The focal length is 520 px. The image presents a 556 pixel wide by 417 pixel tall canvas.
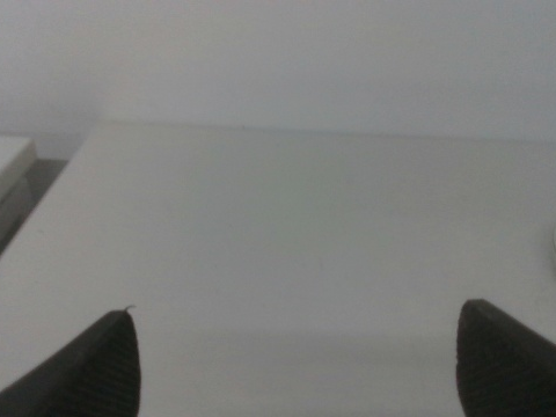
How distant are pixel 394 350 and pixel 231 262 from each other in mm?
142

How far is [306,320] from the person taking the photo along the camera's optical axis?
361 millimetres

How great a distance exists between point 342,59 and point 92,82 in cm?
28.8

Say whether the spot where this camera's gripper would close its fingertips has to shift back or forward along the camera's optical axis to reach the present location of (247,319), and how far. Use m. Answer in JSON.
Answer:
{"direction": "forward", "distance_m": 0.242}

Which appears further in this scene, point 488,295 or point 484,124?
point 484,124

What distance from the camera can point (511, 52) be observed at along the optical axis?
0.59m

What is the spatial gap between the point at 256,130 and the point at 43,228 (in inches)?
10.63

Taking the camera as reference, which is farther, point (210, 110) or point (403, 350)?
point (210, 110)

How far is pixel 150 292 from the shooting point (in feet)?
1.25

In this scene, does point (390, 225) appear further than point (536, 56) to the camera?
No

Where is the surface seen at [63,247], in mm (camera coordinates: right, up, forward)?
(-171, -31, 423)

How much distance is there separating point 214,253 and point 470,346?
1.067ft

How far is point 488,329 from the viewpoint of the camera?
0.331ft

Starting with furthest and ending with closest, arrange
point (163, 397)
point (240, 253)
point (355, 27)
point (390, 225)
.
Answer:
point (355, 27) → point (390, 225) → point (240, 253) → point (163, 397)

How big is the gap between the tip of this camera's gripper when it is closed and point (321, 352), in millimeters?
229

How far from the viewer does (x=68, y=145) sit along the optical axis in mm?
653

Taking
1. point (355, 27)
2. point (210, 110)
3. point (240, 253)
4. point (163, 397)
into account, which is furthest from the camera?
point (210, 110)

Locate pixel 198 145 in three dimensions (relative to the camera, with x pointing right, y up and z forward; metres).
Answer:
(-0.088, 0.070, 0.585)

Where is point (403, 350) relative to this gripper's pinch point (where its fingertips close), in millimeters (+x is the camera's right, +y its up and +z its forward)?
(76, -64, 223)

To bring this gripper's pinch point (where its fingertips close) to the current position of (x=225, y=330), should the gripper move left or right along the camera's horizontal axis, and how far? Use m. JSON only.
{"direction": "left", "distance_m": 0.041}

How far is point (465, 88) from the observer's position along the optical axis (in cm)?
61.4

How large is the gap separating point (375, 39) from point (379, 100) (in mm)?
71

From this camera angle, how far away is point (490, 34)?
58.0 centimetres

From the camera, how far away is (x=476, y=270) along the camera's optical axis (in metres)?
0.41

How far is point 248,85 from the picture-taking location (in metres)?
0.61

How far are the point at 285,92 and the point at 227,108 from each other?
0.07m

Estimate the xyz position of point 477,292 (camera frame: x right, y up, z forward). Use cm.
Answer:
(15.0, -6.3, 39.1)
